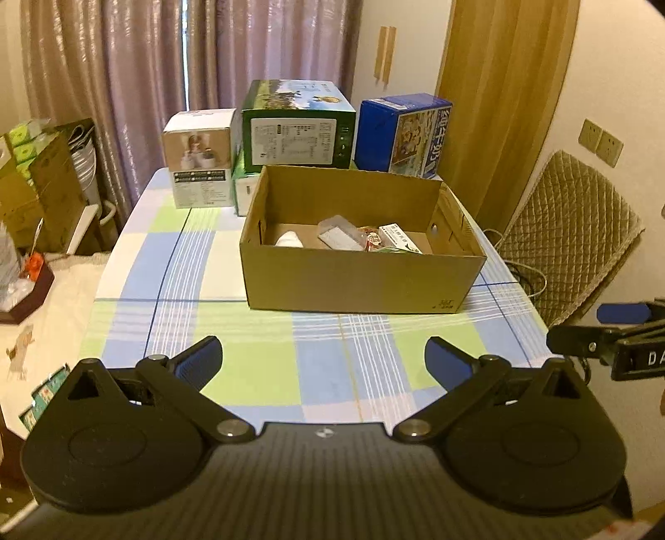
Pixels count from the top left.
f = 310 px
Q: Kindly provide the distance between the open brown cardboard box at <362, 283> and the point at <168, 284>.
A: about 31.9 cm
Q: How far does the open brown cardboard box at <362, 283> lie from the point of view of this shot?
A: about 42.3 cm
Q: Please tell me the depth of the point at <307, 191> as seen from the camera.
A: about 55.9 cm
